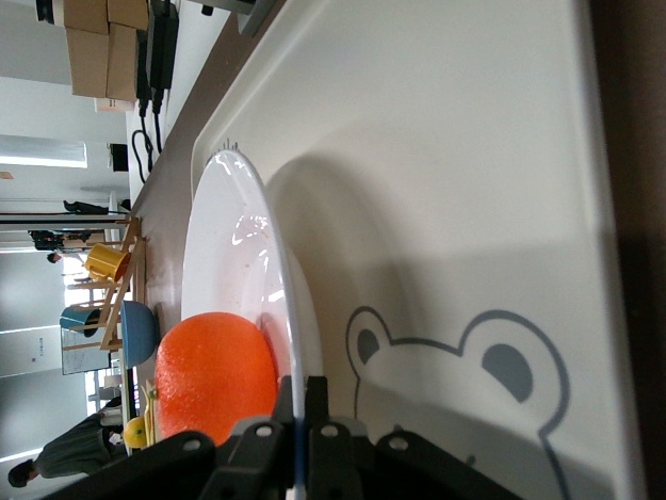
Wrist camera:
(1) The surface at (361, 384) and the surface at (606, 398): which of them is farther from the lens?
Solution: surface at (361, 384)
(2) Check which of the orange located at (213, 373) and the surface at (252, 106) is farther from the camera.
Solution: surface at (252, 106)
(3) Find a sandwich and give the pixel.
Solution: not in frame
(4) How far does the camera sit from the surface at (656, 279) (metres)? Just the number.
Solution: 0.089
